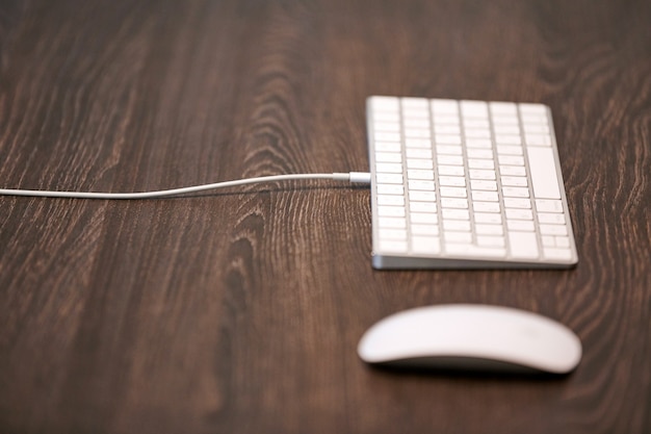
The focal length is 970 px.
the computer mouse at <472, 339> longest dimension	11.1 centimetres
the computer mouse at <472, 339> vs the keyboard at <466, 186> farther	The keyboard
